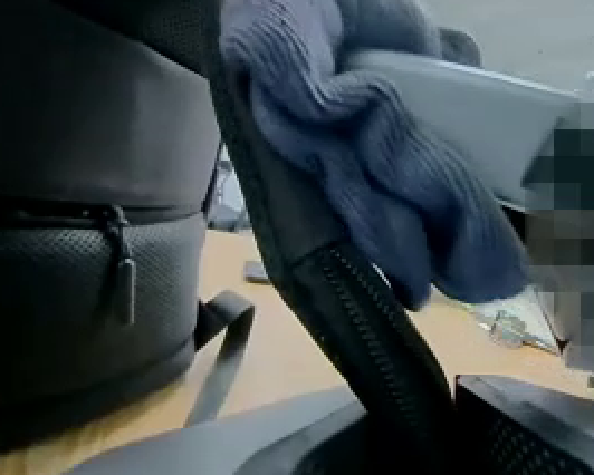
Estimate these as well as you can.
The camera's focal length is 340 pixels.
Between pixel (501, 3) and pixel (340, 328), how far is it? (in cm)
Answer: 487.6 cm
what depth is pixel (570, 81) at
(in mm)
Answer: 4062 mm
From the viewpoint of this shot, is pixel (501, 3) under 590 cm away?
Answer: Yes
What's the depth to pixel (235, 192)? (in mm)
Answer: 4480 mm
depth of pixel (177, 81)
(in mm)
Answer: 188 mm
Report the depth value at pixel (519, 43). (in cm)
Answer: 376.7 cm
